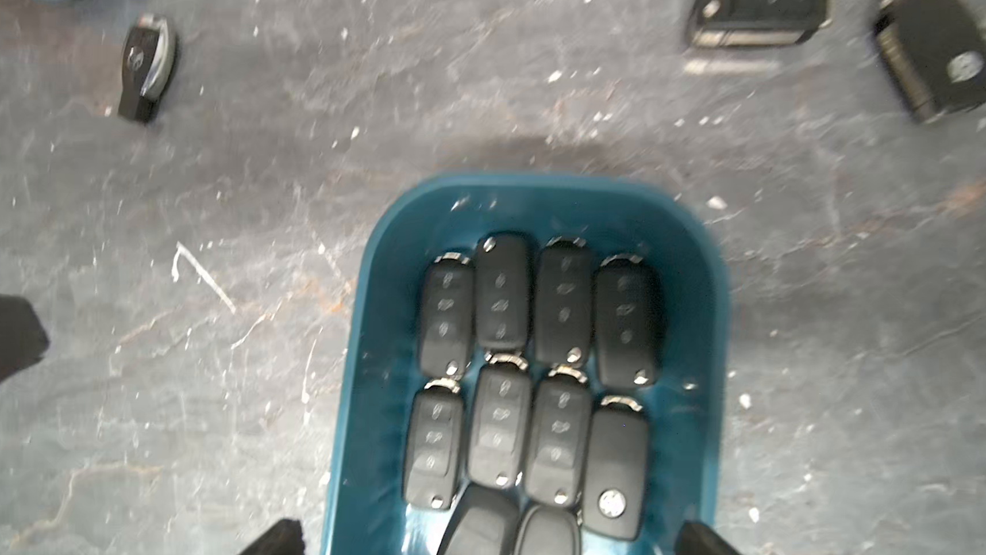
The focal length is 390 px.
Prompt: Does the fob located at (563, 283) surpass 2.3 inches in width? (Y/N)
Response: N.

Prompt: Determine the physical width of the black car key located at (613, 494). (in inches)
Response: 1.2 inches.

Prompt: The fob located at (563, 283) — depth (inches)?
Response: 8.5 inches.

